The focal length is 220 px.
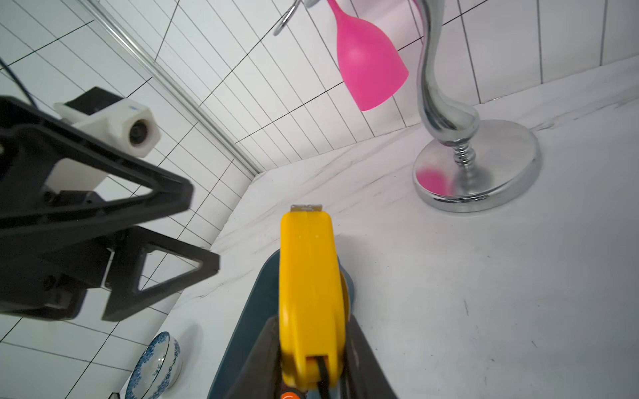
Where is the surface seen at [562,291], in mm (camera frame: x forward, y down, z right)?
(199, 76, 225)

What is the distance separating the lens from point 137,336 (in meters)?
0.622

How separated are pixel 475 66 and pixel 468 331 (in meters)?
0.379

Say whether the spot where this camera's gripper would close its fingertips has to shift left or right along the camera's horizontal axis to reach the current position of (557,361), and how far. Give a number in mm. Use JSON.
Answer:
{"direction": "right", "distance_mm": 197}

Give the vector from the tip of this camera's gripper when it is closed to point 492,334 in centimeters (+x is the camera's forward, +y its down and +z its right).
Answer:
(11.5, 6.8, 17.1)

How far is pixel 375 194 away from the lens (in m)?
0.421

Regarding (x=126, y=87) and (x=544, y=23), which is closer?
(x=544, y=23)

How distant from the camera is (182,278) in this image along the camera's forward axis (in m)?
0.157

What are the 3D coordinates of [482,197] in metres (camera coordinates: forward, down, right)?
(0.275, -0.003, 0.213)

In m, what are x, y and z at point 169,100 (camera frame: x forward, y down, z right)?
(0.747, -0.310, -0.471)

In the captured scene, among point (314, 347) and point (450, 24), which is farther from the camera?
point (450, 24)

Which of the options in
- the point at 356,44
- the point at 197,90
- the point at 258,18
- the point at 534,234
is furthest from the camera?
the point at 197,90

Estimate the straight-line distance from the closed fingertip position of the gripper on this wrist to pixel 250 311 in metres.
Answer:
0.296

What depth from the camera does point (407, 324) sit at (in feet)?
0.849

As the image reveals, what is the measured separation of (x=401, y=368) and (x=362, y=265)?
13.1 centimetres

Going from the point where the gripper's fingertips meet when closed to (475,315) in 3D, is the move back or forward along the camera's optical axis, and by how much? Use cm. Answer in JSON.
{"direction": "forward", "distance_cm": 13.1}

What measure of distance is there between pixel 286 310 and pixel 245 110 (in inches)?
27.99

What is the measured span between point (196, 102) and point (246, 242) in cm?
48.8

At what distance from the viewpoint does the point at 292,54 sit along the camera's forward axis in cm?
49.6

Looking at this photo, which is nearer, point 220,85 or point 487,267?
point 487,267

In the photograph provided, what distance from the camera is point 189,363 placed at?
466 millimetres

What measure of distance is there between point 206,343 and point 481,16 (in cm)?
72.5

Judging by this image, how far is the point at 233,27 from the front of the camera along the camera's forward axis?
508 millimetres

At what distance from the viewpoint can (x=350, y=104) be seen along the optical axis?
0.522 m

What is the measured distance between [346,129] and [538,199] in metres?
0.402

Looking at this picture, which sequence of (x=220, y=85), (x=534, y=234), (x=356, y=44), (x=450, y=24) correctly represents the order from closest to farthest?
(x=534, y=234) < (x=356, y=44) < (x=450, y=24) < (x=220, y=85)

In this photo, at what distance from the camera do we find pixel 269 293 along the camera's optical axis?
1.244 feet
